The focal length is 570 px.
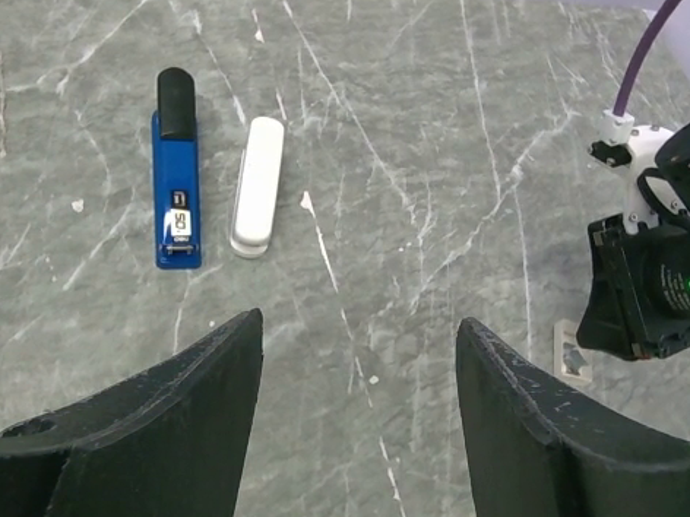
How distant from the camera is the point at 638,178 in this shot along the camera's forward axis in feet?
1.192

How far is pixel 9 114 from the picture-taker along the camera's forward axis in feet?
1.502

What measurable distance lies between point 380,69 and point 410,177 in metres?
0.136

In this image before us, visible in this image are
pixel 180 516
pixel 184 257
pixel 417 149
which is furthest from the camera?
pixel 417 149

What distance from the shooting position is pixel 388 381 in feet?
1.442

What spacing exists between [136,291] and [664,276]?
1.174ft

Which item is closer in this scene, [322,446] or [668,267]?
[668,267]

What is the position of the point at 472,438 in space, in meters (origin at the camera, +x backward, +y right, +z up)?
(-0.118, 0.027, -0.038)

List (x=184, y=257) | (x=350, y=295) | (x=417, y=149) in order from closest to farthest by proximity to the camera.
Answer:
(x=184, y=257) → (x=350, y=295) → (x=417, y=149)

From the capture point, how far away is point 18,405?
0.366 meters

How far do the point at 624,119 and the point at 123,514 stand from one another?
375mm

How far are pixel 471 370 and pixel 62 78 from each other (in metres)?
0.481

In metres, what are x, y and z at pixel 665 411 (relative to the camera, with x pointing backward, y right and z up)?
(-0.498, 0.291, -0.139)

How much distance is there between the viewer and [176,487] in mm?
91

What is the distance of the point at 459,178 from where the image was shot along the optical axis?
1.833ft

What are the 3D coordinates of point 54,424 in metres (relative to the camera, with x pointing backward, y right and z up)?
(-0.080, -0.039, -0.023)

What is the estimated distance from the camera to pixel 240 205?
0.431 metres

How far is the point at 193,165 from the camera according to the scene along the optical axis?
1.416 feet

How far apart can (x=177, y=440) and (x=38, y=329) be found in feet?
1.143

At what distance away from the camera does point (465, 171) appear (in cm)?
56.5

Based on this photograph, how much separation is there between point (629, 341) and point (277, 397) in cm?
24.8

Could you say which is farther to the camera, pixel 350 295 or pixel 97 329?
pixel 350 295
